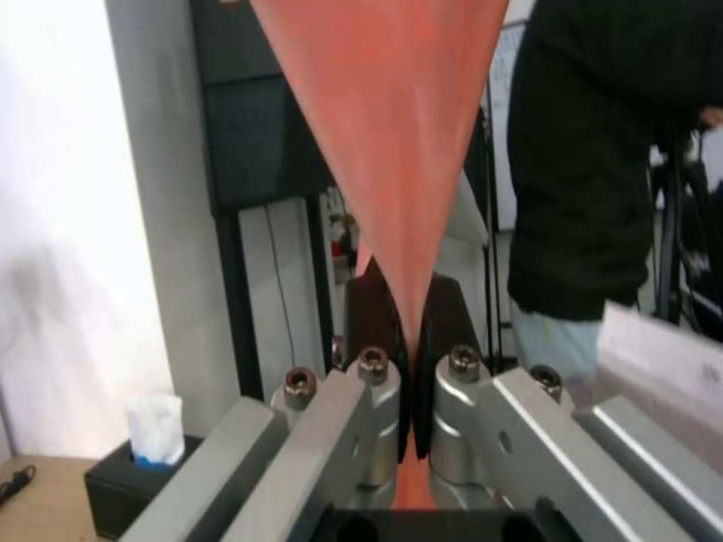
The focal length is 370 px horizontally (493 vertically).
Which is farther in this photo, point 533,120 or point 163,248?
point 533,120

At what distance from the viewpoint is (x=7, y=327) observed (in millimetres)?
867

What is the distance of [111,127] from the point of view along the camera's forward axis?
69.3 centimetres

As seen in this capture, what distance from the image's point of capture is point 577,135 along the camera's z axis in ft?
2.618

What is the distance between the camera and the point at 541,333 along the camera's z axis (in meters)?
0.918

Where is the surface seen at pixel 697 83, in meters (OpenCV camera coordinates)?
(0.609, -0.256, 0.663)

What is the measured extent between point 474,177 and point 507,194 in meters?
0.848

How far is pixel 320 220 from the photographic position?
131.1 cm

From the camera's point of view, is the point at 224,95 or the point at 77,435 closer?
the point at 224,95

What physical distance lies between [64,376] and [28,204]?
30.2cm

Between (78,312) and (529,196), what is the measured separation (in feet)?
3.509

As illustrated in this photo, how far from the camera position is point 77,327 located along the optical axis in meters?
0.807

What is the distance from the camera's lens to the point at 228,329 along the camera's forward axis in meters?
0.933

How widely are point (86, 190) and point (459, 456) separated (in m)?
0.884

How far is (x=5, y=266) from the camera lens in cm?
83.3

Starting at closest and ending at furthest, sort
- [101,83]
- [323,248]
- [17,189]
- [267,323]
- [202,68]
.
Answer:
[202,68] → [101,83] → [17,189] → [267,323] → [323,248]

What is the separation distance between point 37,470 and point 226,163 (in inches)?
30.01

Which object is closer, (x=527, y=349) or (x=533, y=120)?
(x=533, y=120)

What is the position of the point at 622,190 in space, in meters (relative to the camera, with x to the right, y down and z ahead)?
(0.573, -0.133, 0.801)

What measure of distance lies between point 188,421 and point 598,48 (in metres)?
1.045

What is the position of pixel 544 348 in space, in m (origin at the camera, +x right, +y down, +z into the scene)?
(0.455, 0.148, 0.912)

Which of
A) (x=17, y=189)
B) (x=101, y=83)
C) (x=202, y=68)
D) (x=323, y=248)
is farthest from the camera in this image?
(x=323, y=248)

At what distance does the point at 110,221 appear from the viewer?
73.3cm
